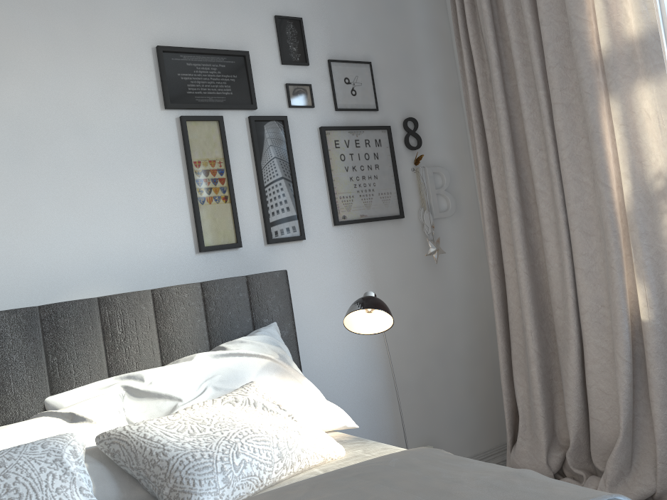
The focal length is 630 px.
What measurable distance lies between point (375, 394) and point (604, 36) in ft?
5.23

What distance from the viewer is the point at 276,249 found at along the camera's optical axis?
2.46 meters

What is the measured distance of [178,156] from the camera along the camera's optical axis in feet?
7.52

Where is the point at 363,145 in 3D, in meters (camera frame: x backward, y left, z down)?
(-2.73, -0.13, -0.45)

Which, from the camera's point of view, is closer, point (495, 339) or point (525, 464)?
point (525, 464)

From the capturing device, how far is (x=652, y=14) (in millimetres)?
2048

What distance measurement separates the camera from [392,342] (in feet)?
8.88

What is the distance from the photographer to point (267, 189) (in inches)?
96.6

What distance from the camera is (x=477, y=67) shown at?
2652 mm

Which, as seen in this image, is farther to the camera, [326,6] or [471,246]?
[471,246]

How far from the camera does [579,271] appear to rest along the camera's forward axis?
7.58 ft

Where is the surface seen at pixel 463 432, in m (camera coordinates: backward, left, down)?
(-2.86, -0.59, 0.83)

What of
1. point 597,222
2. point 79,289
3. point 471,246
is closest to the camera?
point 79,289

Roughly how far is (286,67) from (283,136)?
29 cm

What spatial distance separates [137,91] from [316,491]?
1598mm

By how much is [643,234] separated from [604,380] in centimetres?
55

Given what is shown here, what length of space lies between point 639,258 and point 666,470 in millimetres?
725

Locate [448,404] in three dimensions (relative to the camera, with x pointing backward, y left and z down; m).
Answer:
(-2.83, -0.52, 0.69)

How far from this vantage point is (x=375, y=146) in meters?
2.76

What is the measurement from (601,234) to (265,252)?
1.23 metres

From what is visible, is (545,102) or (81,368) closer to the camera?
(81,368)

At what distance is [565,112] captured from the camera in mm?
2315

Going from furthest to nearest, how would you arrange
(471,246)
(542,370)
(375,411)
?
(471,246), (375,411), (542,370)
